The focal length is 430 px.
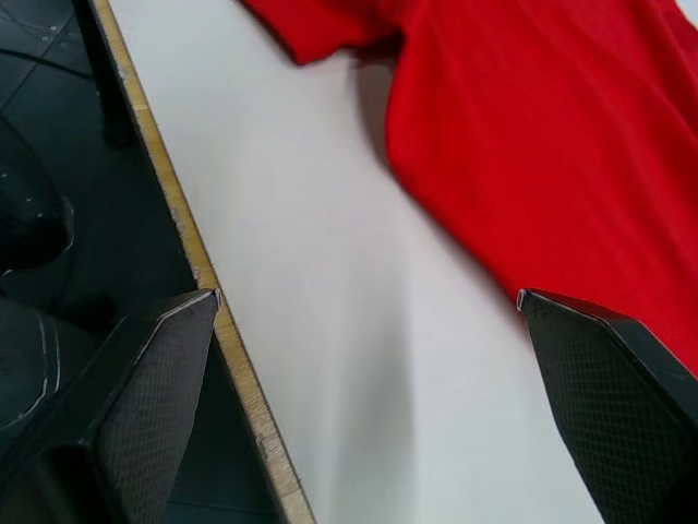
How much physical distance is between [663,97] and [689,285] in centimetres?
12.3

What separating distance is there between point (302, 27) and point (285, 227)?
0.347 ft

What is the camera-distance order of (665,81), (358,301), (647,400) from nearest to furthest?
1. (647,400)
2. (358,301)
3. (665,81)

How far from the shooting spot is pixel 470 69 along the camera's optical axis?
0.712 feet

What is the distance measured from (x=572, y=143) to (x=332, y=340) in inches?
6.43

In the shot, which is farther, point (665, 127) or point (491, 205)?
point (665, 127)

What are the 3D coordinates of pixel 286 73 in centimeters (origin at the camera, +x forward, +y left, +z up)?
(18.8, 2.7, 8.2)

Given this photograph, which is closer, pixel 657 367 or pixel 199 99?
pixel 657 367

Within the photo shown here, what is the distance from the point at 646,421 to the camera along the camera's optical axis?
0.061 m

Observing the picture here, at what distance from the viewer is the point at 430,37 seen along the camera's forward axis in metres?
0.217

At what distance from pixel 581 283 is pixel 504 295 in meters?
0.039

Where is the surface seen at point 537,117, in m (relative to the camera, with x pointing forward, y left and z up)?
(0.216, -0.097, 0.072)

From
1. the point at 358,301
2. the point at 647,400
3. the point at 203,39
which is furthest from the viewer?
the point at 203,39

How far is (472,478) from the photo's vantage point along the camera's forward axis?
13.1 cm

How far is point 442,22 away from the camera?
8.91 inches

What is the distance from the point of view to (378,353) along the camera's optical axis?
0.142 metres

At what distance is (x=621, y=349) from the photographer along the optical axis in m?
0.067

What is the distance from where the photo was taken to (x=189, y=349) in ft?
0.271

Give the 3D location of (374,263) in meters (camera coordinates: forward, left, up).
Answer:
(0.157, -0.010, -0.002)

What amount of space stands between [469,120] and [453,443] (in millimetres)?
140

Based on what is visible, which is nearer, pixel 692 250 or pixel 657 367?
pixel 657 367

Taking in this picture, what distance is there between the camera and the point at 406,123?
0.190 metres

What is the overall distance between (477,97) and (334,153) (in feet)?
0.277
